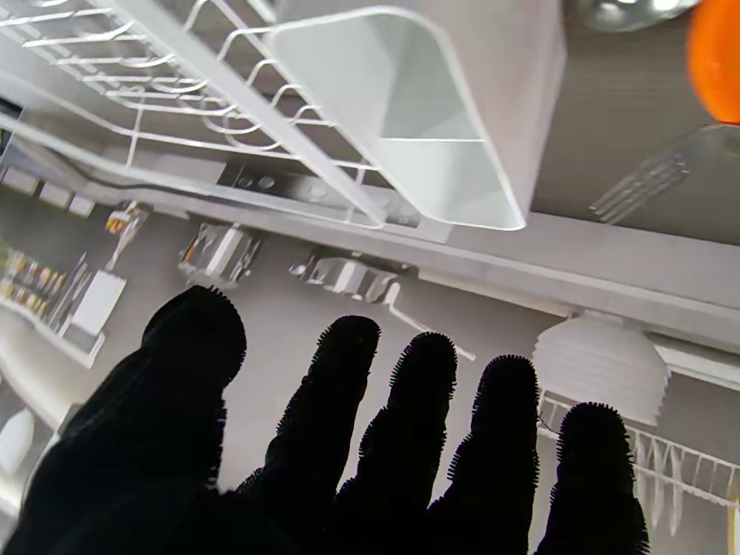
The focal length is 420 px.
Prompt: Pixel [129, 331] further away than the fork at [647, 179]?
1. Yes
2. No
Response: 1

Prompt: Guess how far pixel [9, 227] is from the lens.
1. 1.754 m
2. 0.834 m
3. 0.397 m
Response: 2

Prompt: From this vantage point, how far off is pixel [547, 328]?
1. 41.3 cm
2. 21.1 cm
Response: 1

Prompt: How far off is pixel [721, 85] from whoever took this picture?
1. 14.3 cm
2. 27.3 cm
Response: 1

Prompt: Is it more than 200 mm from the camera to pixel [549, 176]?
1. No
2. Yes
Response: 2

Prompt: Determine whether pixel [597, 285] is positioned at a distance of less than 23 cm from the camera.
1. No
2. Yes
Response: 1

